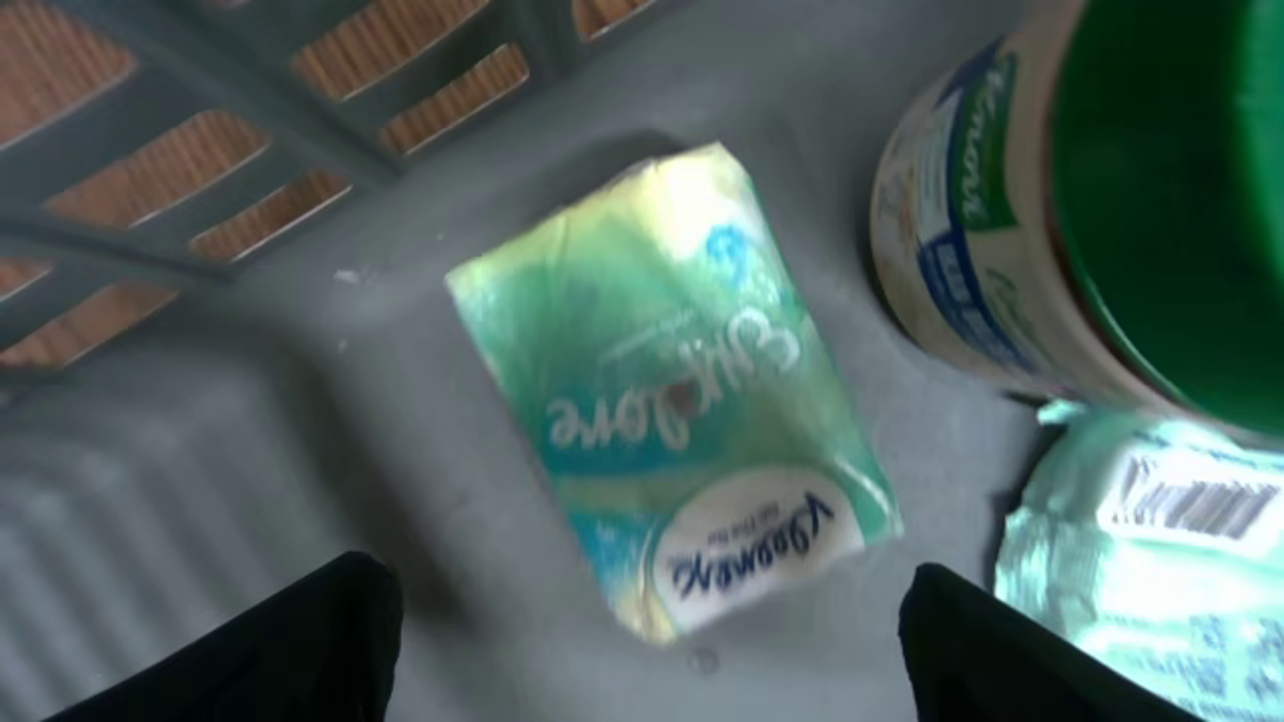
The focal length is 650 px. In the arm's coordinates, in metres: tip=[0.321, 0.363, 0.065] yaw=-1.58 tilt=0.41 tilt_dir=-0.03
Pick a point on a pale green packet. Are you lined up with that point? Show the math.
Pale green packet: pixel (638, 323)
Spot straight below the gripper: (639, 564)
Error right in the image ~ 0.000 m
Error up in the image ~ 0.039 m
Image right, in the arm's axes = (cos(yaw), sin(yaw)) = (cos(-1.58), sin(-1.58)) = (-0.009, -1.000)
Image up, in the arm's axes = (-sin(yaw), cos(yaw)) = (1.000, -0.009)
Move = error right * image right + error up * image up = 0.000 * (-0.009, -1.000) + 0.039 * (1.000, -0.009) = (0.039, 0.000) m
Target = tip + move = (0.321, 0.363) + (0.039, 0.000) = (0.360, 0.363) m
Distance to move = sqrt(0.039**2 + 0.000**2) = 0.039 m
Lined up (within 0.02 m)? 0.039 >= 0.02, so no
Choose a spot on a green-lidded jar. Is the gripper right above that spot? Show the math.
Green-lidded jar: pixel (1080, 183)
Spot straight below the gripper: (639, 564)
Error right in the image ~ 0.044 m
Error up in the image ~ 0.053 m
Image right, in the arm's axes = (cos(yaw), sin(yaw)) = (cos(-1.58), sin(-1.58)) = (-0.009, -1.000)
Image up, in the arm's axes = (-sin(yaw), cos(yaw)) = (1.000, -0.009)
Move = error right * image right + error up * image up = 0.044 * (-0.009, -1.000) + 0.053 * (1.000, -0.009) = (0.053, -0.044) m
Target = tip + move = (0.321, 0.363) + (0.053, -0.044) = (0.374, 0.319) m
Distance to move = sqrt(0.053**2 + (-0.044)**2) = 0.069 m
Lined up (within 0.02 m)? 0.069 >= 0.02, so no
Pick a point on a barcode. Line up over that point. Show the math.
Barcode: pixel (1206, 508)
Spot straight below the gripper: (639, 564)
Error right in the image ~ 0.099 m
Error up in the image ~ 0.008 m
Image right, in the arm's axes = (cos(yaw), sin(yaw)) = (cos(-1.58), sin(-1.58)) = (-0.009, -1.000)
Image up, in the arm's axes = (-sin(yaw), cos(yaw)) = (1.000, -0.009)
Move = error right * image right + error up * image up = 0.099 * (-0.009, -1.000) + 0.008 * (1.000, -0.009) = (0.007, -0.099) m
Target = tip + move = (0.321, 0.363) + (0.007, -0.099) = (0.328, 0.264) m
Distance to move = sqrt(0.007**2 + (-0.099)**2) = 0.099 m
Lined up before the move (within 0.02 m)? 0.099 >= 0.02, so no
